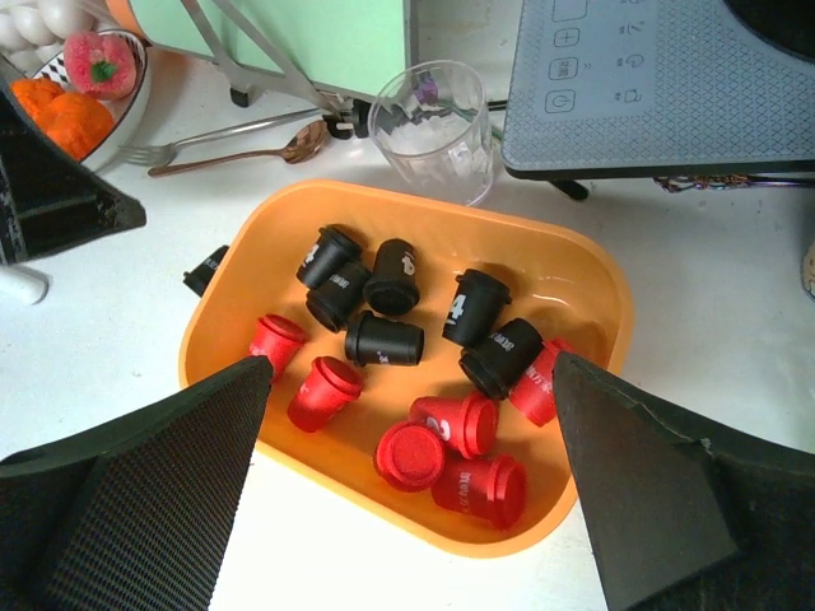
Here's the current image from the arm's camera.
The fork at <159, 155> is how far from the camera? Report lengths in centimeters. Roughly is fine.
49 cm.
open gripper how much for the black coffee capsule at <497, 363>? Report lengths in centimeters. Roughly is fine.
Looks like 3 cm.
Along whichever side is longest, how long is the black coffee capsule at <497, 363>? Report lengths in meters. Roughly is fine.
Around 0.05 m, longest side.
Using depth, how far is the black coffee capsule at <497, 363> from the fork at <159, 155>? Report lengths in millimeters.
Straight line: 409 mm.
